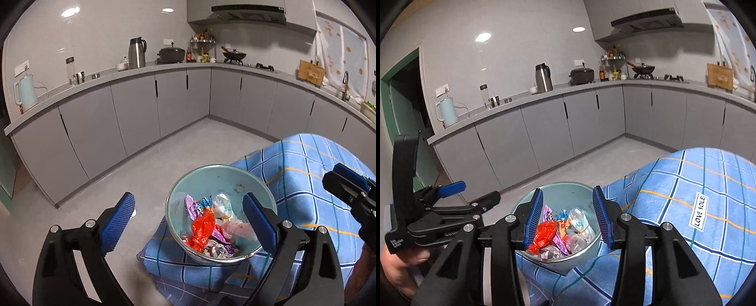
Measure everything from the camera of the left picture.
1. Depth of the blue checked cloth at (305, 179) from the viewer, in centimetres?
26.6 centimetres
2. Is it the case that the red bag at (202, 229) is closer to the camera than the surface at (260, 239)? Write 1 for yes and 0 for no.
0
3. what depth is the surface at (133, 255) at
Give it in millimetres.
637 millimetres
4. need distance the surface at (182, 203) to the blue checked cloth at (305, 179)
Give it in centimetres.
31.7 centimetres
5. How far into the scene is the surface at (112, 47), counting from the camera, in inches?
41.1 inches
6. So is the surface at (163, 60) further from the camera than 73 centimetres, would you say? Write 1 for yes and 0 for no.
1
